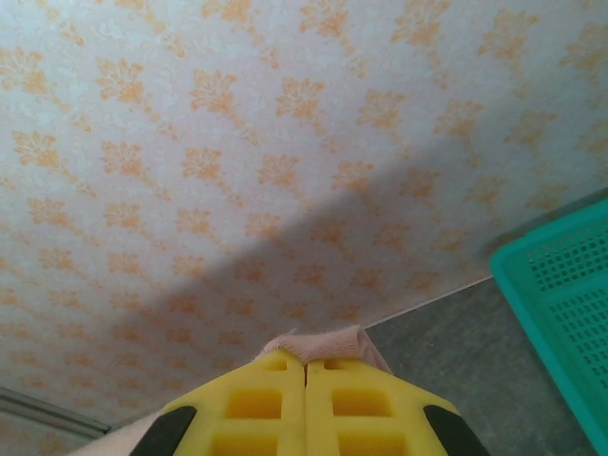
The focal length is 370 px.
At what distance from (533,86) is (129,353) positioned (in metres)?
0.783

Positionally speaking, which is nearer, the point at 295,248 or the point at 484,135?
the point at 484,135

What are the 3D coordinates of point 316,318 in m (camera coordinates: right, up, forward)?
(0.016, -0.169, 0.669)

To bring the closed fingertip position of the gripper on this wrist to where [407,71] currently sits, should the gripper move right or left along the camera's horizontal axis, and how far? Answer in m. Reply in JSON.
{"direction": "right", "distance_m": 0.106}

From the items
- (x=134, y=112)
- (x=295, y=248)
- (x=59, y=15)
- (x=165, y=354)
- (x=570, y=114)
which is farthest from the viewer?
(x=165, y=354)

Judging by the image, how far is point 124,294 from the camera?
601 mm

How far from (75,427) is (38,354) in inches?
10.73

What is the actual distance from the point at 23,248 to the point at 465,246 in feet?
2.134

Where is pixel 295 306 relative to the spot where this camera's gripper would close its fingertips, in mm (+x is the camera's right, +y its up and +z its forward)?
(-21, -106, 550)

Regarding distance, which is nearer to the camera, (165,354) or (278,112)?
(278,112)

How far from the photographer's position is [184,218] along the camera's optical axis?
1.657 feet

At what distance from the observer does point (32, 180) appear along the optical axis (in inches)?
17.81

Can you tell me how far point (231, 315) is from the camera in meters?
0.652

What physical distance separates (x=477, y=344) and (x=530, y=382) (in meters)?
0.082

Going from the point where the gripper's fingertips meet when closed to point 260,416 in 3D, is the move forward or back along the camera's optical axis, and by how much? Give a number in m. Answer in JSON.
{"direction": "back", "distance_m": 0.022}

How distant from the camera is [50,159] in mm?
436

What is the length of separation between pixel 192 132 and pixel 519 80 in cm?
37.1

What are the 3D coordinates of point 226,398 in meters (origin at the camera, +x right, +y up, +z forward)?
(-0.015, -0.032, 0.067)

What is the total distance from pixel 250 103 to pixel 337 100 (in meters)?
0.096

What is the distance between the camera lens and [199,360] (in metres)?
0.739

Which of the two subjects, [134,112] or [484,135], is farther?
[484,135]

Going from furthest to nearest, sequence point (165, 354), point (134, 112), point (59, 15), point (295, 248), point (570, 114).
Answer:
1. point (165, 354)
2. point (295, 248)
3. point (570, 114)
4. point (134, 112)
5. point (59, 15)

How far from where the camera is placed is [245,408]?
7.1cm

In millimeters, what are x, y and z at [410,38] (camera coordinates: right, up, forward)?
(104, 189, 373)

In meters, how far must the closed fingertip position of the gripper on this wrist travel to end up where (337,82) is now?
0.359

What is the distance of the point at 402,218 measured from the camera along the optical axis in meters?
0.527

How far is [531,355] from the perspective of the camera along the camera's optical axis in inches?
19.37
